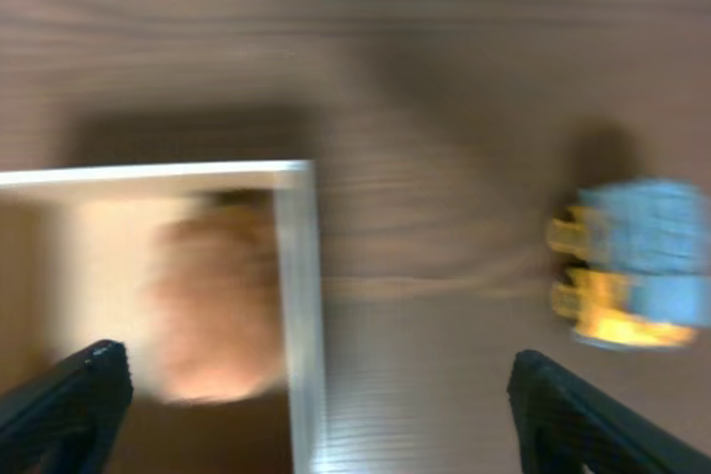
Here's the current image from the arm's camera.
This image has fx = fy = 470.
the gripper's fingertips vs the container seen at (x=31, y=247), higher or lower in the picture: lower
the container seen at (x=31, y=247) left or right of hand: left
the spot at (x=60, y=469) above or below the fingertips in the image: below
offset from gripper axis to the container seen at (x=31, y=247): left by 18.8 cm and down by 7.9 cm
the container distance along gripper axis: 19.6 cm
